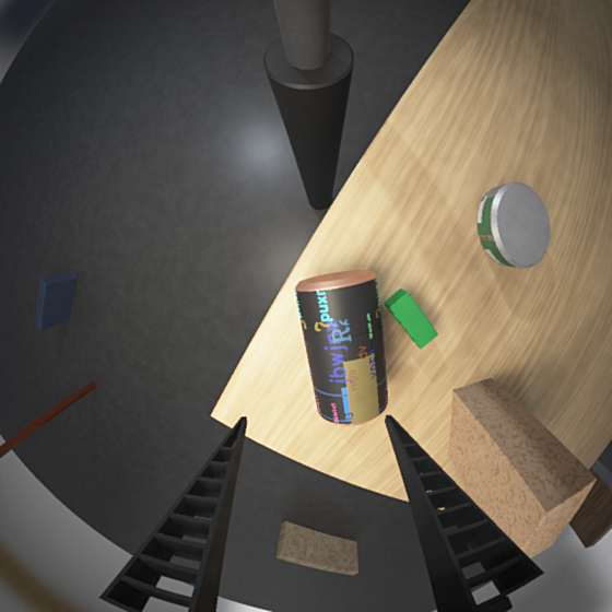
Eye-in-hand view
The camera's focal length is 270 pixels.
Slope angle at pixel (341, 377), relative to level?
12°
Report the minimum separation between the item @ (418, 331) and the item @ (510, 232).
3.8 inches
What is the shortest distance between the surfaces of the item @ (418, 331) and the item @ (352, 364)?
0.4 inches
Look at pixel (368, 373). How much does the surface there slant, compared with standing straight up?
63°
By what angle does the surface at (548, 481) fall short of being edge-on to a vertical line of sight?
0°
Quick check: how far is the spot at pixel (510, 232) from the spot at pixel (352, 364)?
7.5 inches
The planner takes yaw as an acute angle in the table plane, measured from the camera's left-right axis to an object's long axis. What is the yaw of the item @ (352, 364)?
80°
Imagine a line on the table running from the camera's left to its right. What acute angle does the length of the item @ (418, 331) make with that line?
48°
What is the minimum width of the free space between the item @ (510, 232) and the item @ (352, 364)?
4.7 inches
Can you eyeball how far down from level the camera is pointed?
78°
